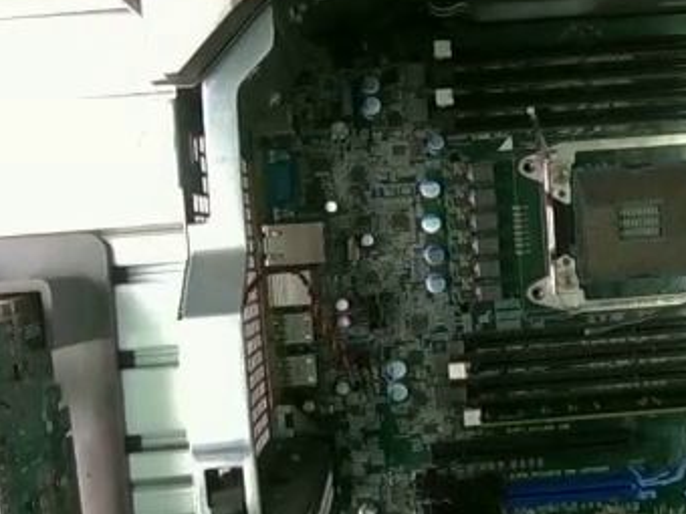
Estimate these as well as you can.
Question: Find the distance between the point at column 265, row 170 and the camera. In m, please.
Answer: Roughly 0.343 m from the viewpoint.

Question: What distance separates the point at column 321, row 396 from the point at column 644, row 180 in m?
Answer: The distance is about 0.172 m.

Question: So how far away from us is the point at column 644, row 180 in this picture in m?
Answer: Its depth is about 0.341 m.

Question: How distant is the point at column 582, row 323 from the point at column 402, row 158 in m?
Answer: approx 0.108 m

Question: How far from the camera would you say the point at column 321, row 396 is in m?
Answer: It's about 0.352 m away.

